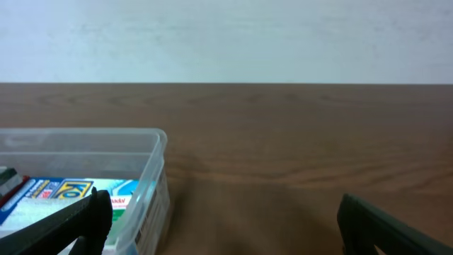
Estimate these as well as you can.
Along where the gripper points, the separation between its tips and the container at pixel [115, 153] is 0.161 meters.
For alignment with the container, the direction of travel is left.
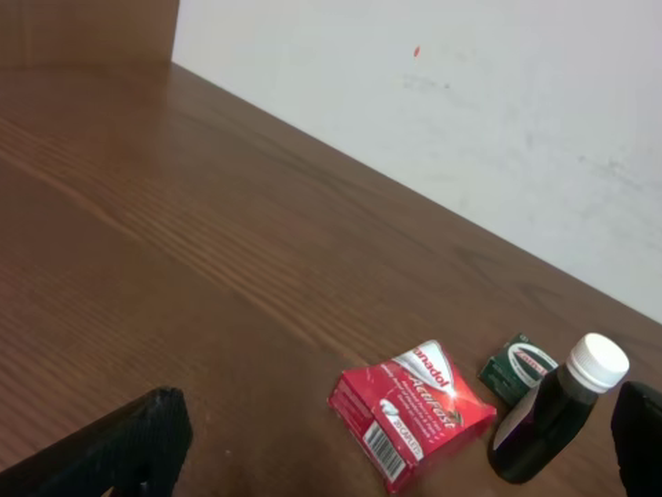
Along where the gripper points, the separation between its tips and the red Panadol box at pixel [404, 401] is 0.134 meters.
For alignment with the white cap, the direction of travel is right.
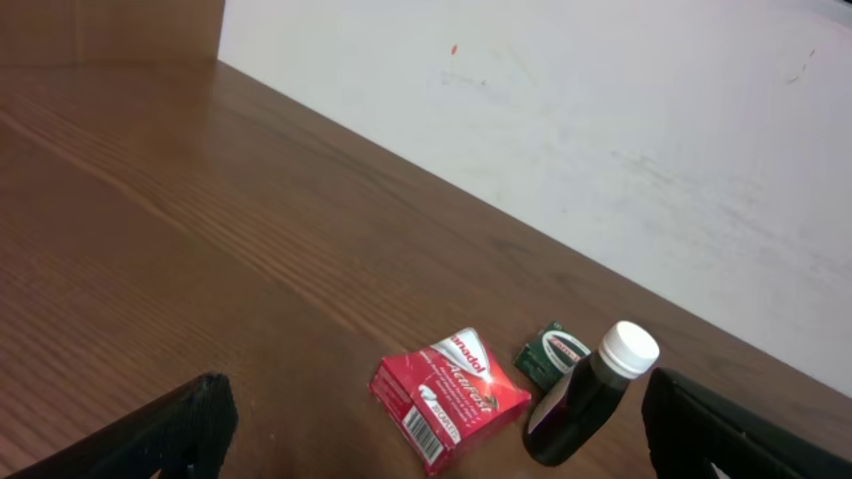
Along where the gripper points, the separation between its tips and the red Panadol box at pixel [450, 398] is 0.126 meters.
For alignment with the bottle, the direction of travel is right.
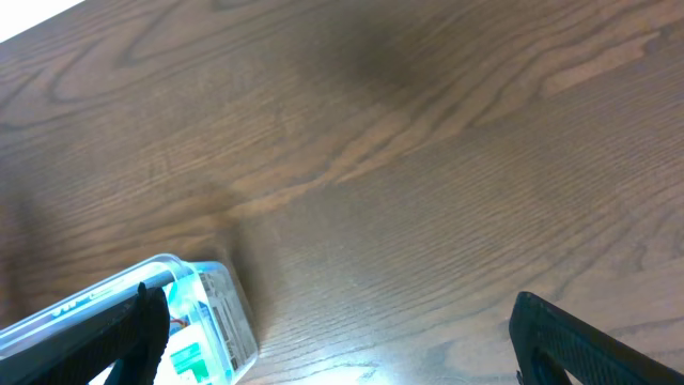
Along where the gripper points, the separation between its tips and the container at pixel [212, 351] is 0.138 meters.
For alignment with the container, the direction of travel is left.
